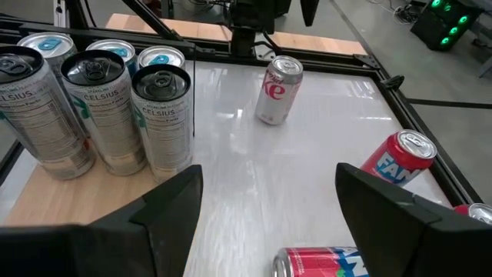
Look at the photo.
1. If the red can seen at column 402, row 158 rolls and bumps the silver can seen at column 282, row 79, does the silver can seen at column 282, row 79 get pushed right or left as the camera sees it?
Left
2. If the aim is to nudge the silver can seen at column 282, row 79 so it ends up further from the red can seen at column 402, row 158, should the gripper contact the silver can seen at column 282, row 79 on its left or right side from the camera's perspective?
Right
3. After rotating the image 180 degrees, would the red can seen at column 402, row 158 be shown lower than the silver can seen at column 282, row 79?
No
4. If objects in the photo were listed from top to bottom, which of the silver can seen at column 282, row 79 or the red can seen at column 402, row 158 would come later?
The red can
